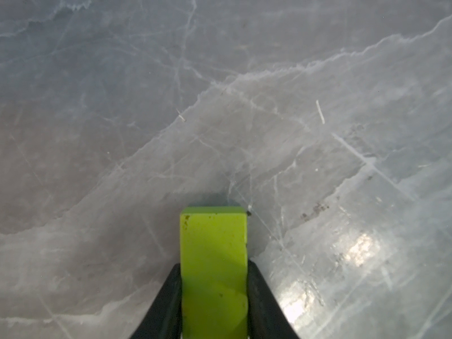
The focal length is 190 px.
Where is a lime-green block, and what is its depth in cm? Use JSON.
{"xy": [213, 227], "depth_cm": 8.5}
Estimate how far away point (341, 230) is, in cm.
9.7
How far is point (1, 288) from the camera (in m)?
0.109
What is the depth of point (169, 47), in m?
0.104
